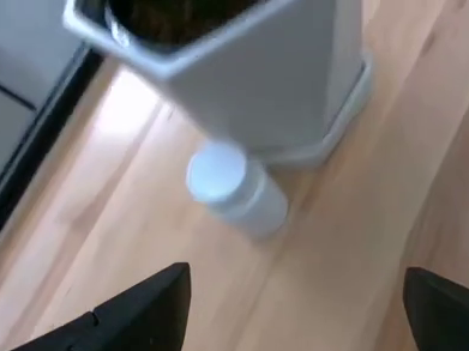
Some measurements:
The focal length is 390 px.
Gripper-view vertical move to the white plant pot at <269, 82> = Up.
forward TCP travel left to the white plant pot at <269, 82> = 9.1 centimeters.
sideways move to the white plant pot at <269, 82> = 1.0 centimeters to the left.
